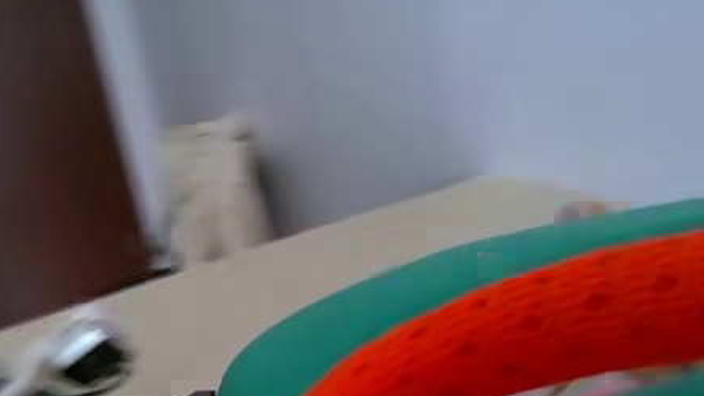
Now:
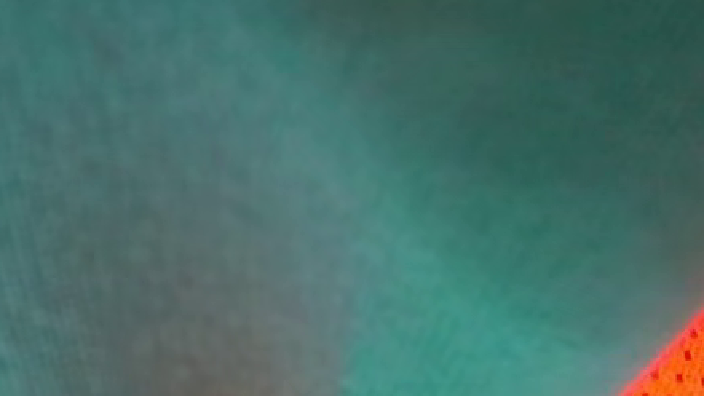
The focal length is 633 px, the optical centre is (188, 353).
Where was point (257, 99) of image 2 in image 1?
out of view
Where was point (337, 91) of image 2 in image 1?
out of view
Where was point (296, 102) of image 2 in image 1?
out of view
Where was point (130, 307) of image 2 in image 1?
out of view
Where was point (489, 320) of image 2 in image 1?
out of view
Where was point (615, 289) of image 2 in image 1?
out of view
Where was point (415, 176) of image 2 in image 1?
out of view
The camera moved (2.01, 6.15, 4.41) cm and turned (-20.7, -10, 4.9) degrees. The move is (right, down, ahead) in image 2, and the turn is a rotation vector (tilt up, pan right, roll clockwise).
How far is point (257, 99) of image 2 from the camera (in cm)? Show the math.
In image 1: out of view, so can't triangulate
Depth ≈ 4.6 cm
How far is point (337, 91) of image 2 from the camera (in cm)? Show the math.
In image 1: out of view, so can't triangulate
Depth ≈ 4.7 cm
